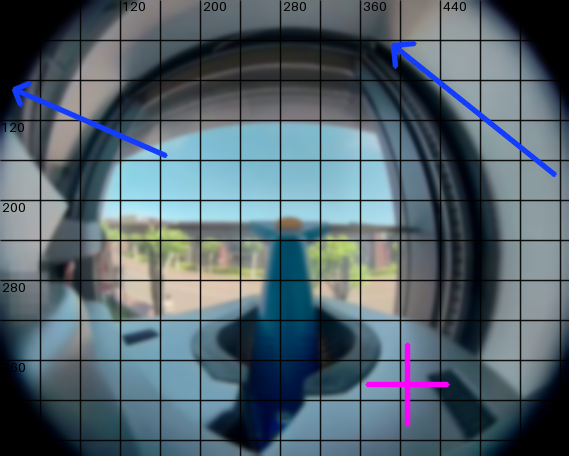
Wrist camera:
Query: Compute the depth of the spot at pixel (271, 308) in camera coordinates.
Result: The depth is 3 inches.
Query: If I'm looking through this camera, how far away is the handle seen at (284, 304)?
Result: It's about 3 inches away.
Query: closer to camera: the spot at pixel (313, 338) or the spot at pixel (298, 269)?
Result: The spot at pixel (313, 338), by the look of it.
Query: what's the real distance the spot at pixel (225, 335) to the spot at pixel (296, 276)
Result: Just about 2 inches.
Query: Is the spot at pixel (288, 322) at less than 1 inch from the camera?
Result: no
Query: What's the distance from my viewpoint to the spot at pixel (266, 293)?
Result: The spot at pixel (266, 293) sits about 3 inches away.
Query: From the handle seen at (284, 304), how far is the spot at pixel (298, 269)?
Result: ~1 inch
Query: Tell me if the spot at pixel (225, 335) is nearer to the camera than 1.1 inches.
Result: no
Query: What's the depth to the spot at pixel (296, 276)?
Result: Its depth is about 3 inches.
